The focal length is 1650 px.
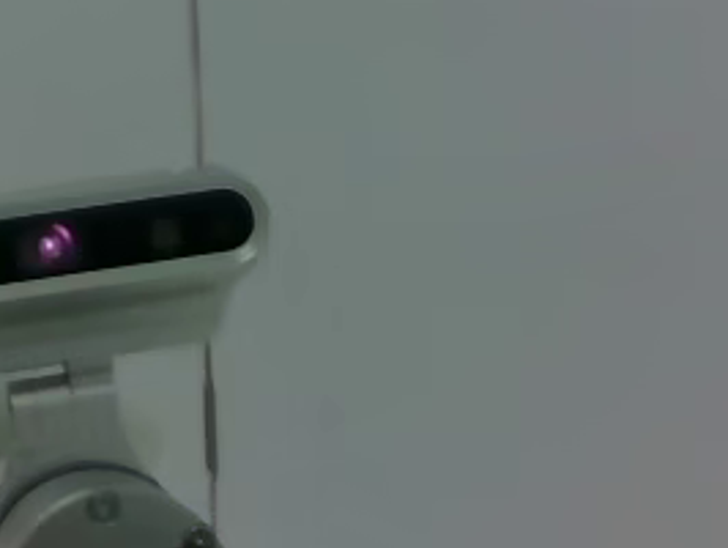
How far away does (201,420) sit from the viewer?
0.756 metres

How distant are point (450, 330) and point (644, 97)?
142 millimetres

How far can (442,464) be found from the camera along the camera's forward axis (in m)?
0.793

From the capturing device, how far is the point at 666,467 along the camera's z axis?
81.6cm

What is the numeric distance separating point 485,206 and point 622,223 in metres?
0.067

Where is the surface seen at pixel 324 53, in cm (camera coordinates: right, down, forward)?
(-1.8, -10.1, 75.9)

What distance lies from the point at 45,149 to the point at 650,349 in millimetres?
302

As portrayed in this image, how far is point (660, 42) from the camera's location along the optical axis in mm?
796

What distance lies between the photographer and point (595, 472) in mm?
809

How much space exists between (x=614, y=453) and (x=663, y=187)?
12.8cm

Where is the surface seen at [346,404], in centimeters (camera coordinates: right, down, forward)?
(-0.8, 6.1, 77.7)

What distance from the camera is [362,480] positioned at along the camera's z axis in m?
0.786

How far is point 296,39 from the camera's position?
0.757m

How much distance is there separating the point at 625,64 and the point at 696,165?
0.059 meters

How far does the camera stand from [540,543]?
0.808m

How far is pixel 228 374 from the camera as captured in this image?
2.486 ft

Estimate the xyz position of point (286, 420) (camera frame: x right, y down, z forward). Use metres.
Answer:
(-0.036, 0.068, 0.770)

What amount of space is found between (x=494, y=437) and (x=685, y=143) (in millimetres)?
165
